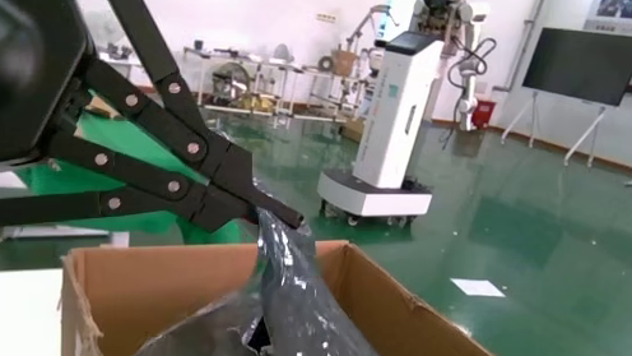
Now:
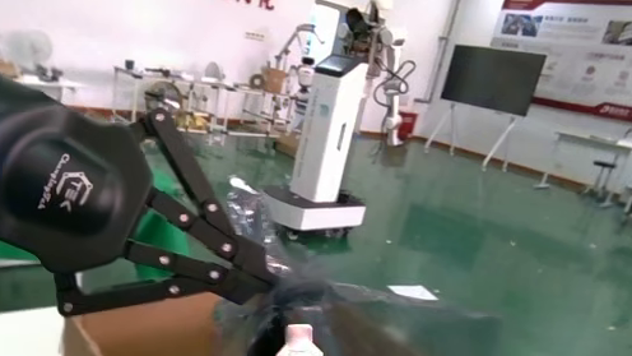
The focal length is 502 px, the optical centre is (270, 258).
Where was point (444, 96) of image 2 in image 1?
[526, 84]
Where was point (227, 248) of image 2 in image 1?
[193, 149]
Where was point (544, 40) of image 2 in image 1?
out of view
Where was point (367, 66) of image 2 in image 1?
[442, 44]
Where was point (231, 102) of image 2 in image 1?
[298, 85]
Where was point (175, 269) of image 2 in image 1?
[121, 177]
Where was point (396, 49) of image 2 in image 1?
[476, 25]
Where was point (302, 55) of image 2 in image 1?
[375, 38]
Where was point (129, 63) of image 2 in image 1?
[198, 43]
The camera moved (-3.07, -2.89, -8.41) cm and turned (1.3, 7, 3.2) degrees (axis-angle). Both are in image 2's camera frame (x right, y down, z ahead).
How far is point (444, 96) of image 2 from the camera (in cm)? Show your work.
In image 1: (526, 84)
Lens distortion: small
Without the rotation = (526, 84) rotated by (-1.3, -7, -3.2) degrees = (442, 94)
Disparity in x = 442 - 444 = -2 px, too small to triangulate
Depth ≈ 650.2 cm
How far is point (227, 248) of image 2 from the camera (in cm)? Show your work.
In image 1: (193, 149)
Lens distortion: small
Without the rotation = (193, 149) rotated by (-1.3, -7, -3.2) degrees = (123, 164)
Disparity in x = 123 - 227 = -104 px
Pixels from centre = 123 - 270 = -147 px
Depth = (focal length * move right - pixels from centre * move ahead) / disparity = (502 * (-3.07) - (-147) * (-8.41)) / (-104) = (-1541.14 - 1236.27) / (-104) = -2777.41 / (-104) = 26.7 cm
